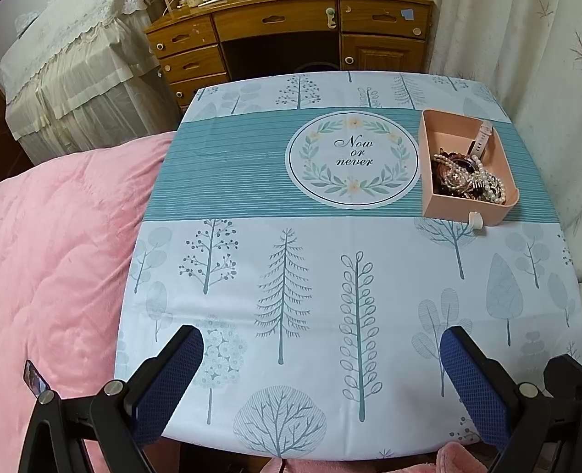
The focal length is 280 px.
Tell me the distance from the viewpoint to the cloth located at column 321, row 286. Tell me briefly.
Estimated at 31.6 cm.
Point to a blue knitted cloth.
I can't answer that: there isn't a blue knitted cloth in the photo.
